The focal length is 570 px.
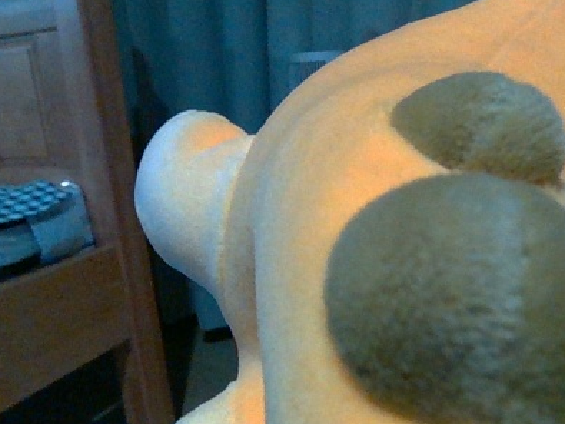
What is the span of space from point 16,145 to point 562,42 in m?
0.906

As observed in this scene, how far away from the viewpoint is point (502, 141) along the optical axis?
0.063m

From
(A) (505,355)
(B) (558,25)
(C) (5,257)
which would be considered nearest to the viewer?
(A) (505,355)

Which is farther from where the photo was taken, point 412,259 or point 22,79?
point 22,79

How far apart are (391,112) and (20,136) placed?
916 millimetres

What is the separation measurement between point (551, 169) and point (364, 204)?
23mm

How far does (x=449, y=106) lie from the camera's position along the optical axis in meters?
0.067

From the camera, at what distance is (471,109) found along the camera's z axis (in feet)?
0.213

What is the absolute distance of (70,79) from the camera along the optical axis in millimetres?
792

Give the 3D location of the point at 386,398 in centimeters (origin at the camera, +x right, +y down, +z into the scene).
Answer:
(1.1, 2.0, 5.9)

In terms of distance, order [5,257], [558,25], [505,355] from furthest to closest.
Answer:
[5,257] → [558,25] → [505,355]

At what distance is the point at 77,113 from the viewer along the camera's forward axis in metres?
0.799

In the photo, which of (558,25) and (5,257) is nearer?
(558,25)

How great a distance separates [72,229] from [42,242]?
0.047m

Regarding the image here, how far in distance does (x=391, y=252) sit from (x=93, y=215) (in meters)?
0.823

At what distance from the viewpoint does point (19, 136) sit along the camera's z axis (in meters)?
0.895

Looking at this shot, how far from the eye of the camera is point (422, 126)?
0.227 feet

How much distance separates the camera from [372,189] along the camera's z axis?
0.219ft

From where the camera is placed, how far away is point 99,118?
78.3 cm

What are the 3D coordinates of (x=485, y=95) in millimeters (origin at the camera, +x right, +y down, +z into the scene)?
(24, -14, 65)

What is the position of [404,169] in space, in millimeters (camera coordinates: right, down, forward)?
(14, -5, 67)

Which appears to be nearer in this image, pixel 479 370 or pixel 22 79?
pixel 479 370

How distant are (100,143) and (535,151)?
0.781 m
